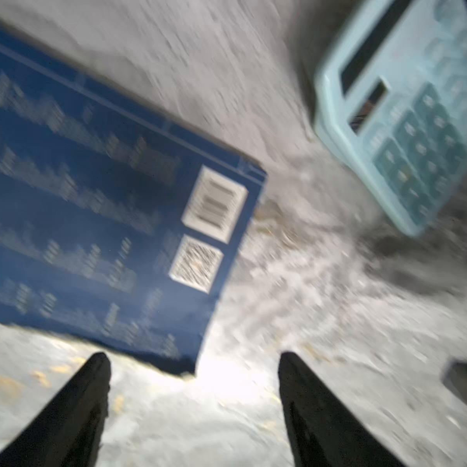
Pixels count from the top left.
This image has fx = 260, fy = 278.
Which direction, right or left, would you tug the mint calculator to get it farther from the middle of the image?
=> right
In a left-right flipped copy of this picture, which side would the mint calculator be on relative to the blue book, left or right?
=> left
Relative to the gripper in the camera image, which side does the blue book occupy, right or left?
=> left
